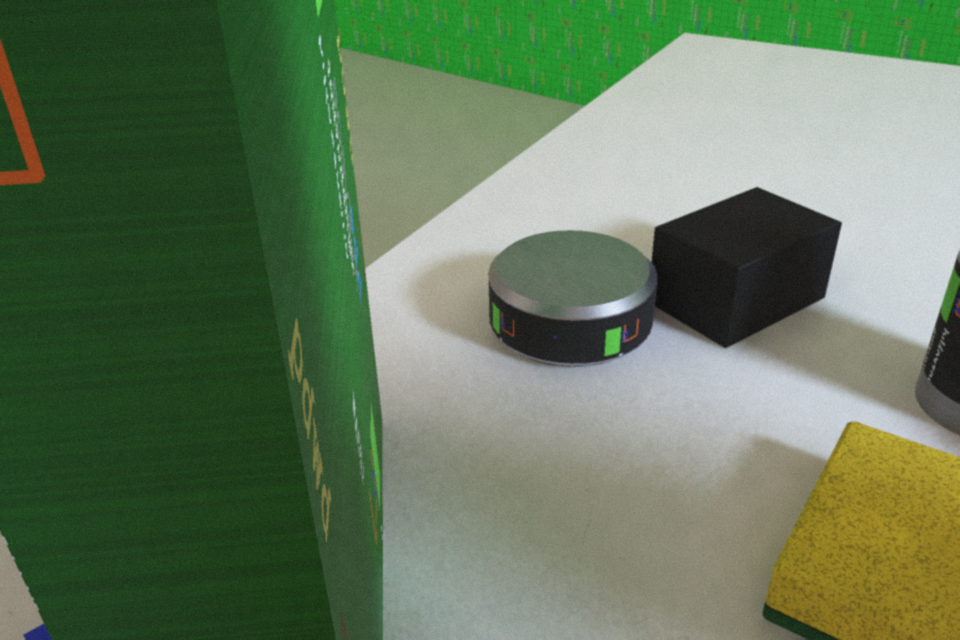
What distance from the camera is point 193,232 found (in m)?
0.117

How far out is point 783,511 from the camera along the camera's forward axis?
0.338 m

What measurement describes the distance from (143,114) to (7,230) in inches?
1.02

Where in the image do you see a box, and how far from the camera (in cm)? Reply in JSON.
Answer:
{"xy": [743, 264], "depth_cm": 40.6}

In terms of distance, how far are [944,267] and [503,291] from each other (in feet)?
0.867

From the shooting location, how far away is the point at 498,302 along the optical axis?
16.62 inches

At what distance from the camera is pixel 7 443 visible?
13.4 centimetres

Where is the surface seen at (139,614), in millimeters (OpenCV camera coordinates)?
(-63, 54, 158)

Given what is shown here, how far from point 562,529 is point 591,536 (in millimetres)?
11

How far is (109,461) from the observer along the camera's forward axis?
5.42 inches

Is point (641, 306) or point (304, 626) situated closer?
point (304, 626)

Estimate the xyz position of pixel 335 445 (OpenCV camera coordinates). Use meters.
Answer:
(-0.032, 0.028, 0.192)

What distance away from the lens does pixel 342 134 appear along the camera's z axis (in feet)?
0.916

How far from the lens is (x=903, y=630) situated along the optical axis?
264 millimetres

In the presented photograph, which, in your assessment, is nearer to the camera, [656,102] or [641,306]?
[641,306]

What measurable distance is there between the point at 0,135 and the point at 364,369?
0.197 metres

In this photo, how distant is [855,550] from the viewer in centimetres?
28.8

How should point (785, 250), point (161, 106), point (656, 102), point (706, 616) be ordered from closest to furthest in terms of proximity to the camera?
point (161, 106) < point (706, 616) < point (785, 250) < point (656, 102)
